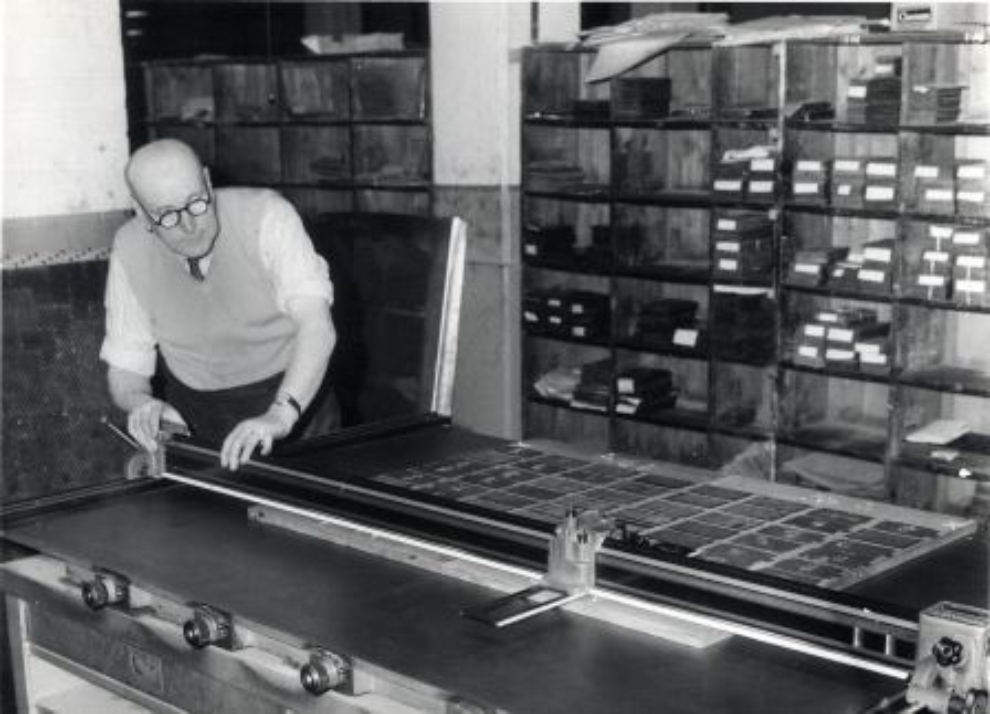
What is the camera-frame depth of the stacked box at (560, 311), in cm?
561.7
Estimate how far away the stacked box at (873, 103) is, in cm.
464.1
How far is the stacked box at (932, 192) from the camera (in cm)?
456.6
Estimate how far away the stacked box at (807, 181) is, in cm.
484.8
